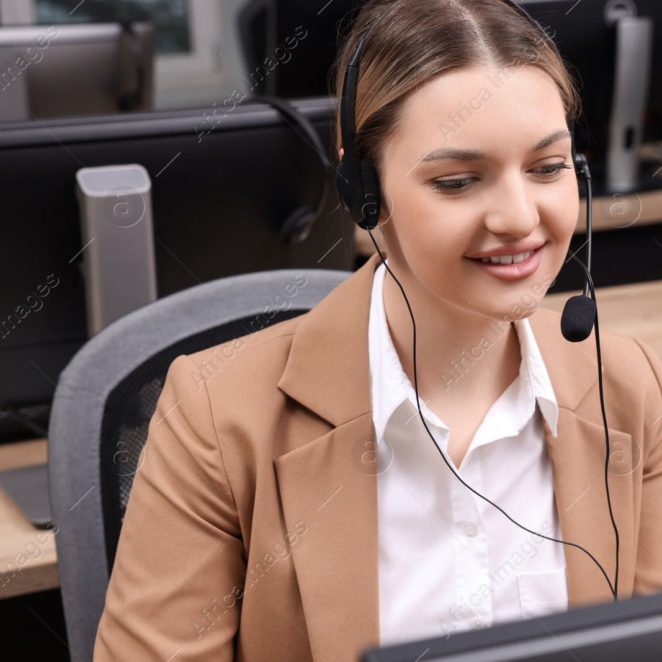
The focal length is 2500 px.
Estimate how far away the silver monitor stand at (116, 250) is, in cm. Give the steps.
Opposite edges: (110, 165), (123, 316)
True size ≈ 10.9 cm
Size in the image = √((123 - 110)² + (316 - 165)²) = 152 px
Distance from the camera = focal length · true size / size in the image = 2500 · 10.9 / 152 = 179.3 cm
